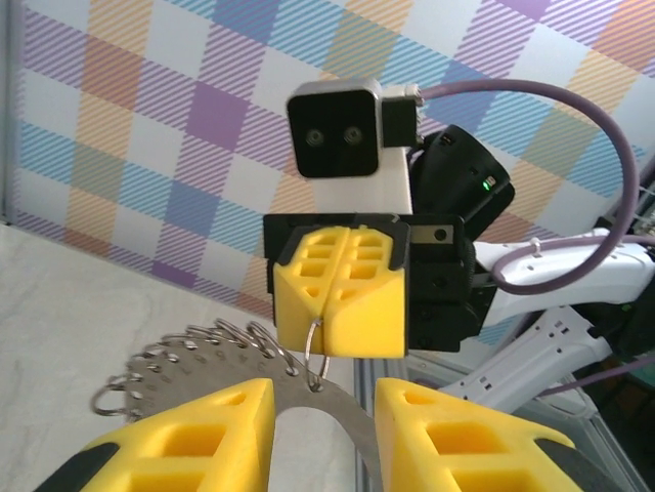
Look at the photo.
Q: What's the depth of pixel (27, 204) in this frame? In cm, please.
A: 74.9 cm
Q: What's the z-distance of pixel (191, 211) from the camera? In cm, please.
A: 73.7 cm
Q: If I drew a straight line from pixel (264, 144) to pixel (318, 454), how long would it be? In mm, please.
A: 483 mm
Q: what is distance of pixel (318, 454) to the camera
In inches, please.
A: 21.5 in
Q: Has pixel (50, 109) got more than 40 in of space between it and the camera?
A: nope
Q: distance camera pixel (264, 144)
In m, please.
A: 0.675 m
